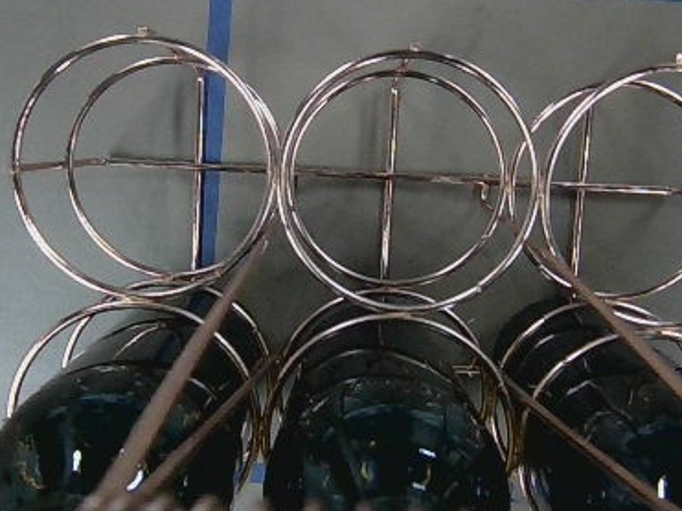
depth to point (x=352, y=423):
24.4 centimeters
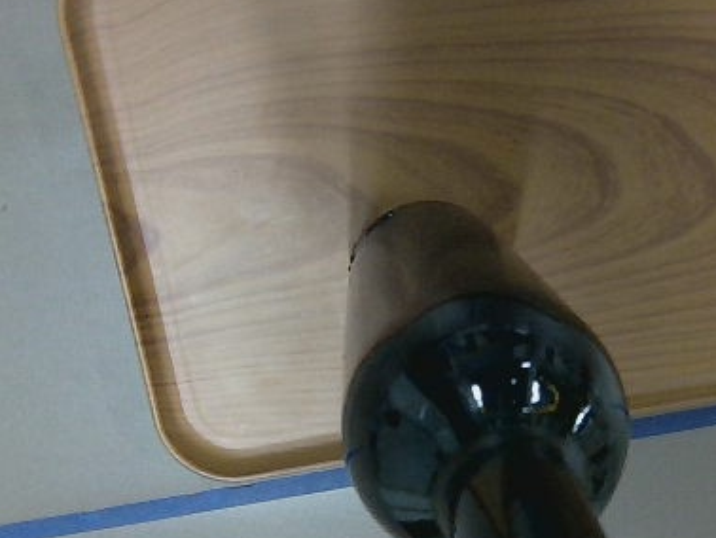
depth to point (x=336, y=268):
36.5 centimeters
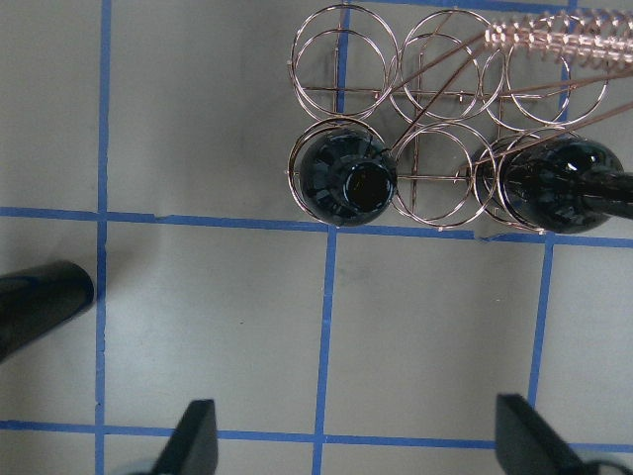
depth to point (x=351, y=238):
49.3 centimeters
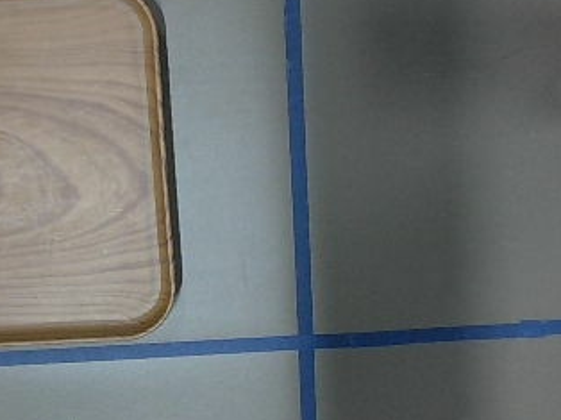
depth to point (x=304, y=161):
51.5 centimeters
